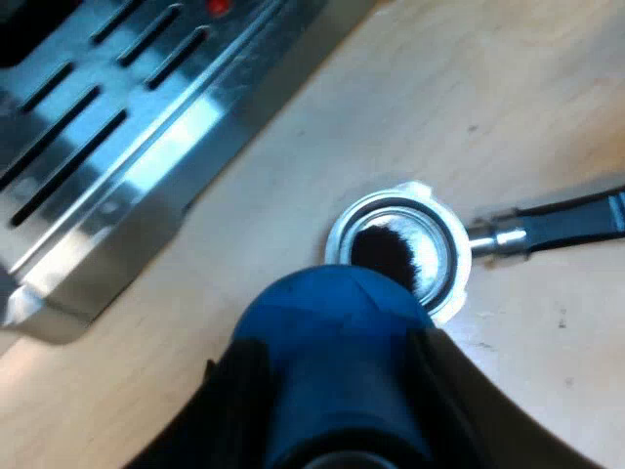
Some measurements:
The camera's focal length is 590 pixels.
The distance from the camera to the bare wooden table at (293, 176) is 29.7 centimetres.
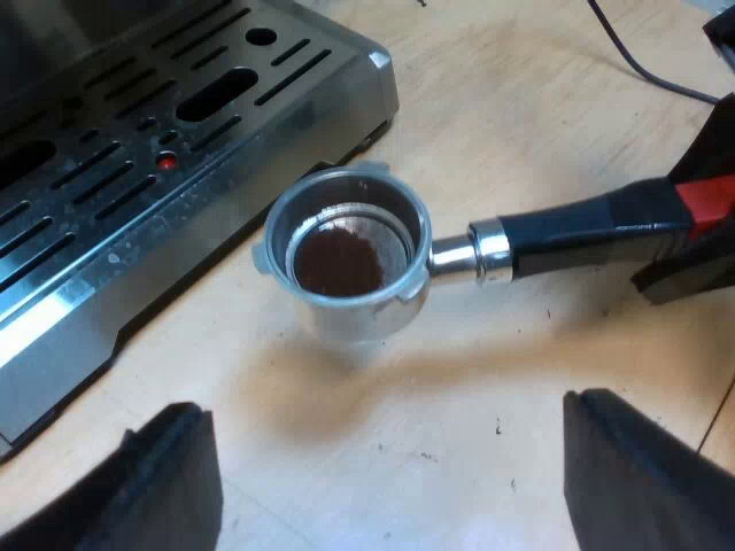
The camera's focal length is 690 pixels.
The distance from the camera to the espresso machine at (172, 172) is 34.6 centimetres.
